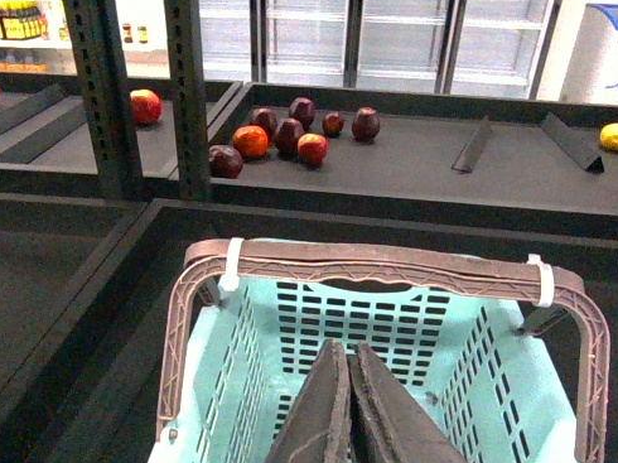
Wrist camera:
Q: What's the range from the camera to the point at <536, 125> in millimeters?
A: 1532 millimetres
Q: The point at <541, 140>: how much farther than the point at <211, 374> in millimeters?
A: 1022 millimetres
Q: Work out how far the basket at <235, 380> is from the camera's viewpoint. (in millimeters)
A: 471 millimetres
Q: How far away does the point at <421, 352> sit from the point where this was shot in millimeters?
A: 572 millimetres
